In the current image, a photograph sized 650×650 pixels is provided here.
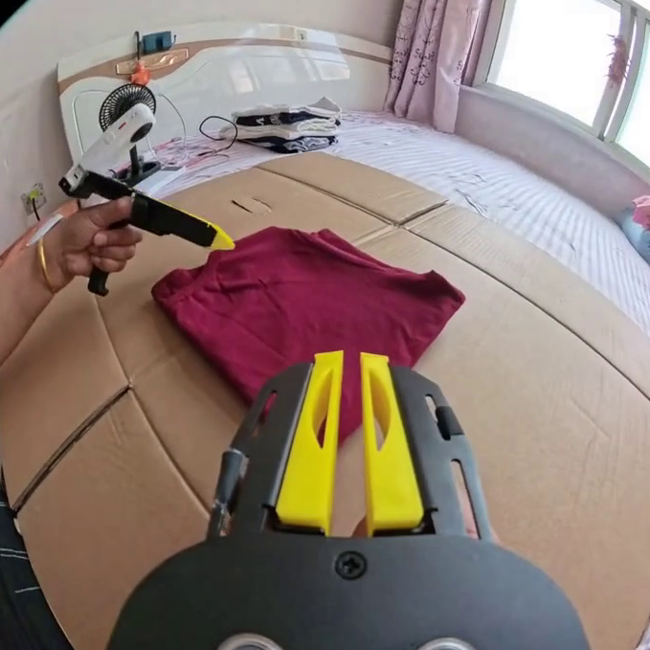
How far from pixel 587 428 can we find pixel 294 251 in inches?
18.98

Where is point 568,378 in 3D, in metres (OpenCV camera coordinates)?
(0.351, 0.067, 0.287)

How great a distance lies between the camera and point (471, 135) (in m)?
1.619

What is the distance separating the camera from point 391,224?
539 mm

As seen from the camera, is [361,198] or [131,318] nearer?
[131,318]

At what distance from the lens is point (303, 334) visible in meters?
0.291

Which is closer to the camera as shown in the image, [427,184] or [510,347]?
[510,347]

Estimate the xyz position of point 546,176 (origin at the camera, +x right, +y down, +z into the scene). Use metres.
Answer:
(1.542, -1.142, 1.398)

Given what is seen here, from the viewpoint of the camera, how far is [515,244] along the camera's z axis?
54.4 centimetres

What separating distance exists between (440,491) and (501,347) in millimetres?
337

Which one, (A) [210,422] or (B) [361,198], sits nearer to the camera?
(A) [210,422]

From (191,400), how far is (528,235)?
36.07 inches

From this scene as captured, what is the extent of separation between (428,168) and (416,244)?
711 millimetres

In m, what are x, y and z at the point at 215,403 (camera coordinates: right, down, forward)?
(-0.112, 0.076, 0.255)

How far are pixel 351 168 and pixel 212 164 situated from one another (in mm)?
486

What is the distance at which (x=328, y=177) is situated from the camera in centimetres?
70.3

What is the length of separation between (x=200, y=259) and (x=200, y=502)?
1.206ft

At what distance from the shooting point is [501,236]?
0.559 meters

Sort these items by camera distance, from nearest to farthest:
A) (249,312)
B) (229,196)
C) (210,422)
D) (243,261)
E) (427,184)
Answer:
(210,422), (249,312), (243,261), (229,196), (427,184)

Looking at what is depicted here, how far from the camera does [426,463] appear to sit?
0.065 m

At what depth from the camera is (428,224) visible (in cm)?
55.0

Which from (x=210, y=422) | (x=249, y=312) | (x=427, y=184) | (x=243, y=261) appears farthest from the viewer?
(x=427, y=184)

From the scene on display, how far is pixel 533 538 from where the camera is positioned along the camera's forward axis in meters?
0.154
